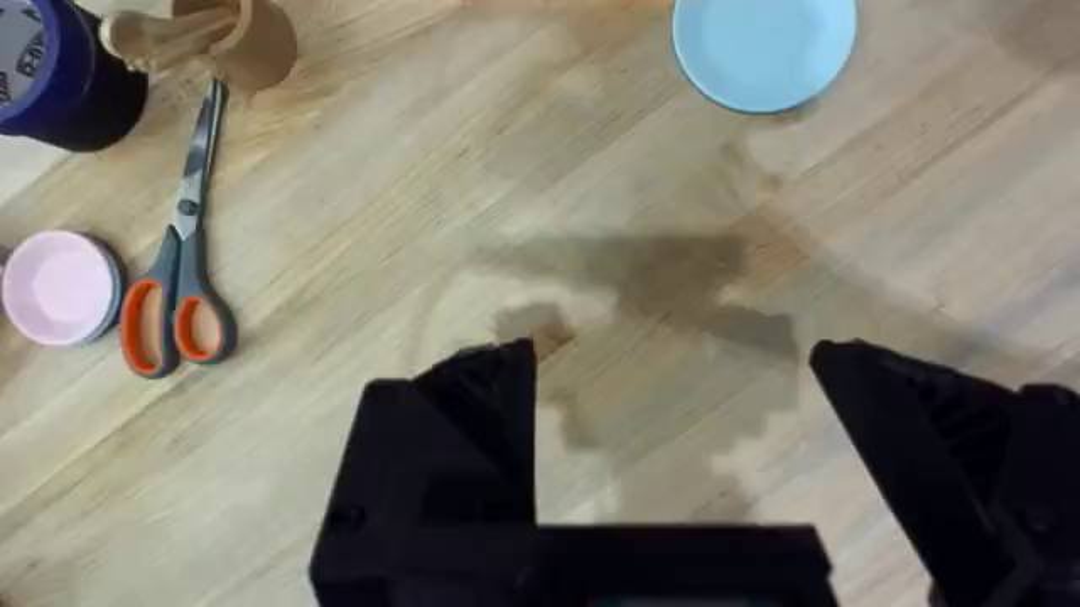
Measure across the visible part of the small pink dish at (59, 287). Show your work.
Real span ≈ 8.0 cm
Opposite edges: (63, 230), (63, 346)
Apparent span = 346 − 230 = 116 px
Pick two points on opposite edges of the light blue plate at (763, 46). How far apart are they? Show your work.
Real span ≈ 10.6 cm
Opposite edges: (677, 57), (847, 57)
Apparent span = 847 − 677 = 170 px
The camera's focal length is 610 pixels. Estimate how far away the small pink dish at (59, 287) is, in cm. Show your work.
Depth = focal length × real span ÷ apparent span = 610 × 8.0 ÷ 116 = 42.1 cm
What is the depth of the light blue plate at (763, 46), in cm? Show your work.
Depth = focal length × real span ÷ apparent span = 610 × 10.6 ÷ 170 = 38.0 cm
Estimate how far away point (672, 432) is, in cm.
40.4
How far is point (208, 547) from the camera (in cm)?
42.8
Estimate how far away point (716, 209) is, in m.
0.403
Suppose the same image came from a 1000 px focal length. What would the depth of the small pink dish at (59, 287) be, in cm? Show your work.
Depth = focal length × real span ÷ apparent span = 1000 × 8.0 ÷ 116 = 69.0 cm
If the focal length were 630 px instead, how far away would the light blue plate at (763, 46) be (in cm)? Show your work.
Depth = focal length × real span ÷ apparent span = 630 × 10.6 ÷ 170 = 39.3 cm
